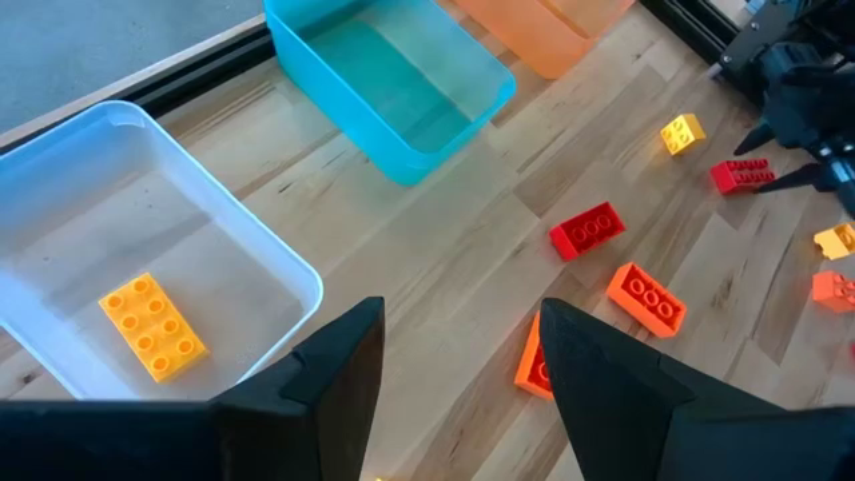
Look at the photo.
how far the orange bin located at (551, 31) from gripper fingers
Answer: Roughly 405 mm
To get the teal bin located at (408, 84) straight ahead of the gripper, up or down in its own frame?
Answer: Up
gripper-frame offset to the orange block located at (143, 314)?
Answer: 191 mm to the left, 78 mm down, 141 mm forward
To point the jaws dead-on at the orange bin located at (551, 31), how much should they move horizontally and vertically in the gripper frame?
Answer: 108 mm to the right, 108 mm up
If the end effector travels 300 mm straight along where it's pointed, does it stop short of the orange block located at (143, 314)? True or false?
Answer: False
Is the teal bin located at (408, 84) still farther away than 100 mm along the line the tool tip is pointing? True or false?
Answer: True
